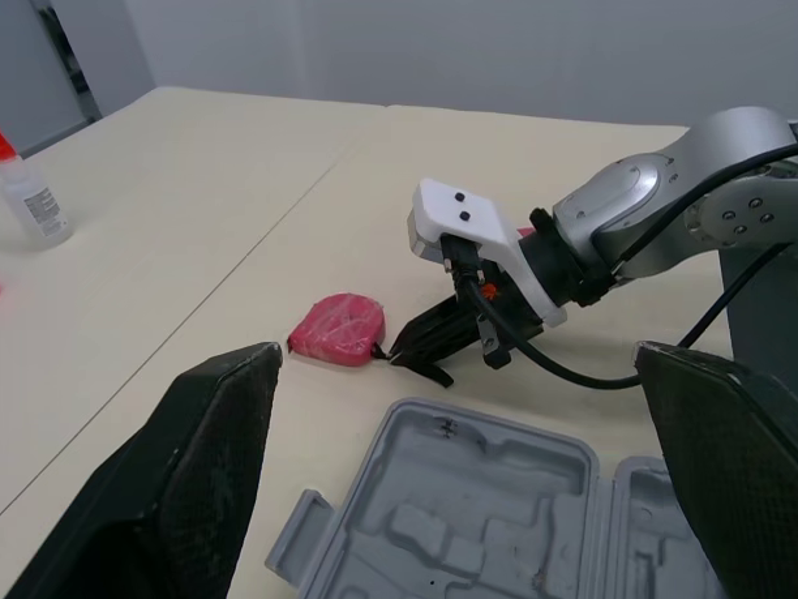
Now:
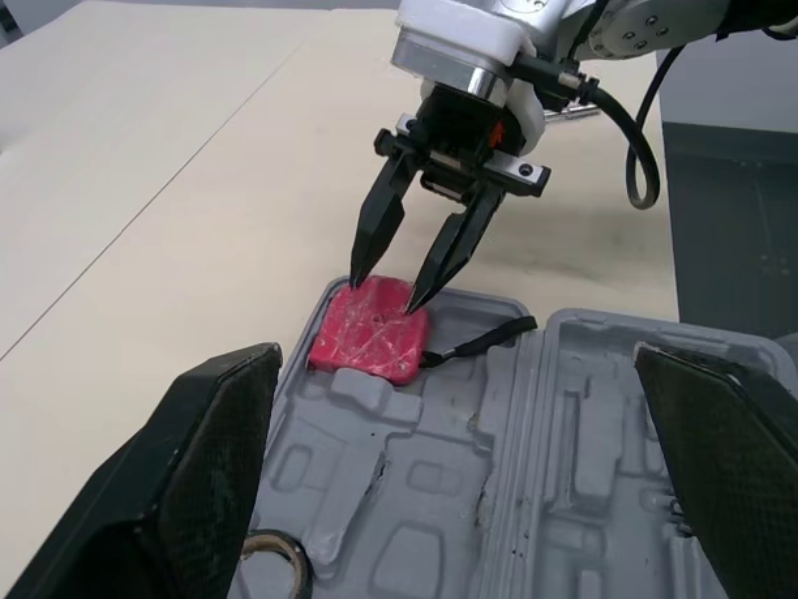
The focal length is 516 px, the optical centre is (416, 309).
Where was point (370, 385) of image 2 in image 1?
[432, 528]
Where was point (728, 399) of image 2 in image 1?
on the gripper
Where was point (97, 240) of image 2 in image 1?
[160, 331]
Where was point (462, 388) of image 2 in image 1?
[525, 535]
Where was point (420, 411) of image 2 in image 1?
[482, 561]
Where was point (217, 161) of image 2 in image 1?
[279, 255]
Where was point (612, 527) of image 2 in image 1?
out of view
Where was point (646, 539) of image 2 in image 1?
out of view
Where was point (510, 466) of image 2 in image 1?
out of view
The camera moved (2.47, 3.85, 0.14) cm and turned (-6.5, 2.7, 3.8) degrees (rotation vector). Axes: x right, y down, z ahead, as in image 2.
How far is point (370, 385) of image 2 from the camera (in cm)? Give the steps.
Match in image 1: (432, 528)
Lens distortion: small
Without the rotation = (432, 528) rotated by (6.5, -2.7, -3.8) degrees = (420, 461)
Shift in y = 461 - 385 = 76 px
Pixels from centre = 461 - 309 = 152 px
Depth = (focal length * move down - pixels from centre * move ahead) / shift = (516 * 3.85 - 152 * 0.14) / 76 = (1986.6 - 21.28) / 76 = 1965.32 / 76 = 25.9 cm
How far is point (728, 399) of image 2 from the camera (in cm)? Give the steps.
Match in image 1: it moves with the camera, so can't triangulate
Depth ≈ 7.3 cm
